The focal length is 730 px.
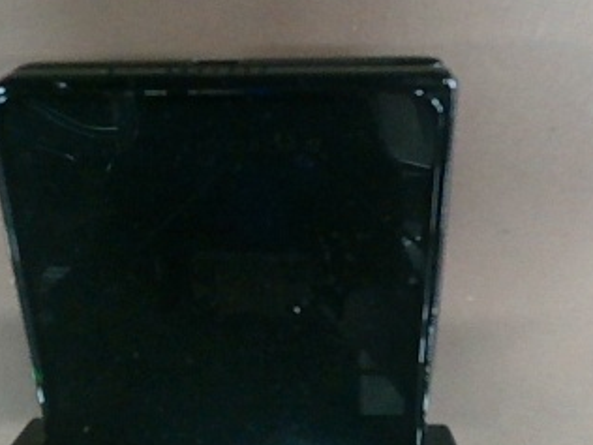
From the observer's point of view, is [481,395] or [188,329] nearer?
[188,329]

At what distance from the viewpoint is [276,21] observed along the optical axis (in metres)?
0.14

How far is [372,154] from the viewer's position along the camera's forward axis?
0.11m

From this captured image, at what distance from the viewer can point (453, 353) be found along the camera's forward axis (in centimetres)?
17.9

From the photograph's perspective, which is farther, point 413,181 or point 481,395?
point 481,395

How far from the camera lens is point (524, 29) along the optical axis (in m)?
0.15

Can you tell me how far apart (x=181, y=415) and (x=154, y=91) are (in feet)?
0.20

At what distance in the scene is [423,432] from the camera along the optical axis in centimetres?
13.7

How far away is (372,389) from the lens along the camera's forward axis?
5.19 inches

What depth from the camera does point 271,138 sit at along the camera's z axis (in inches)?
4.41

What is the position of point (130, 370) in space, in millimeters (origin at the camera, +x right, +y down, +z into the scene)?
(-30, 26, 131)

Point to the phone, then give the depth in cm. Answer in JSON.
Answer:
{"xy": [235, 290], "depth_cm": 12.4}

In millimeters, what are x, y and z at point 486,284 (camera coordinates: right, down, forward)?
(45, 14, 171)

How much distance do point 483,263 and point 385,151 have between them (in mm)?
67

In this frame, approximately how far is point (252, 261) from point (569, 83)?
8.0 centimetres

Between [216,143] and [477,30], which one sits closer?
[216,143]

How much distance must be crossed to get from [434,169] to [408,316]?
0.089 feet

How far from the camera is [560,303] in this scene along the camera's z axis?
17.4 centimetres
